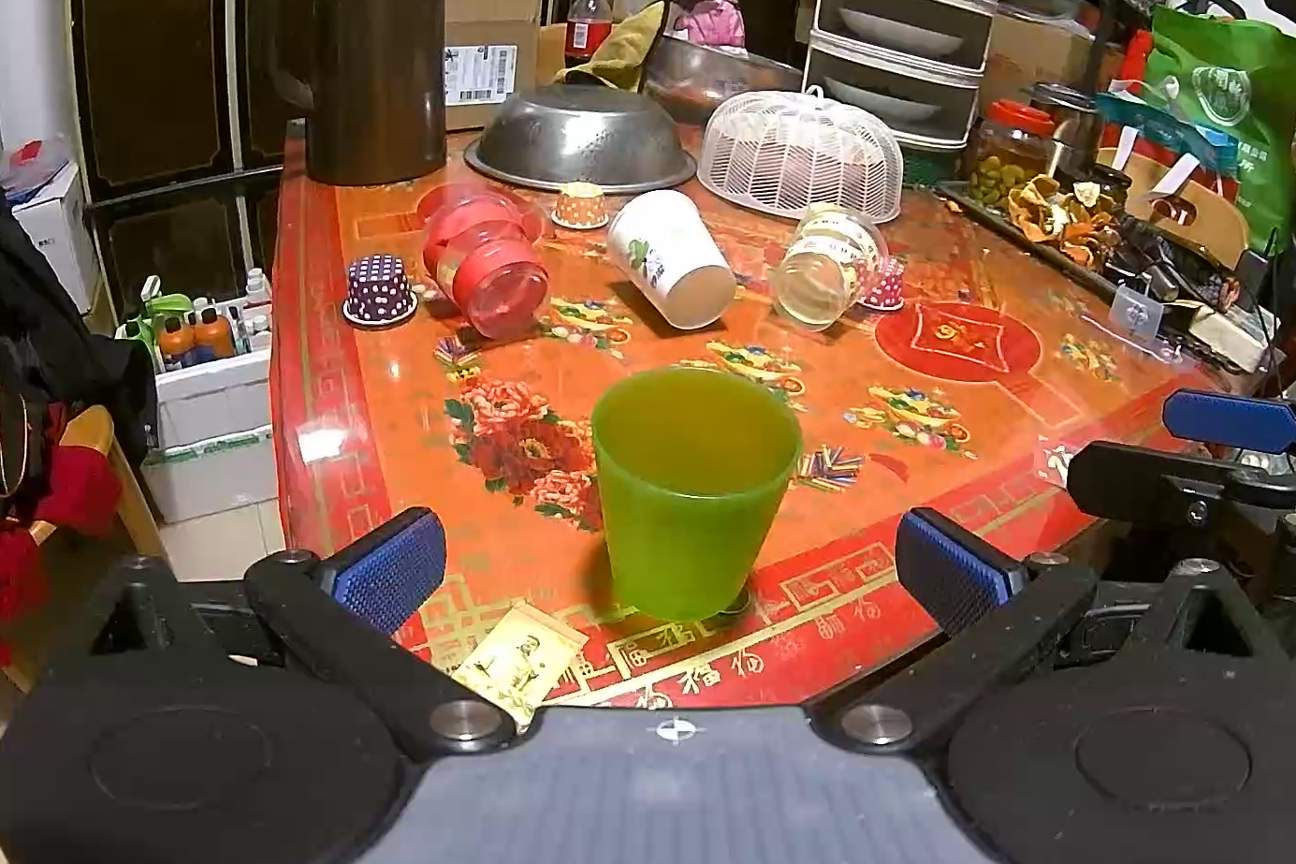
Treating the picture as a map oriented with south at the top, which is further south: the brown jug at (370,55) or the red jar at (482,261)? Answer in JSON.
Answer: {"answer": "the brown jug"}
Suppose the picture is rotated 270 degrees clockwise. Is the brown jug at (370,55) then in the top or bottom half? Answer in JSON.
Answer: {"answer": "bottom"}
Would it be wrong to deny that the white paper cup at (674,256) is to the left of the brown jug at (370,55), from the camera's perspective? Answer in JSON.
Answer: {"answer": "no"}
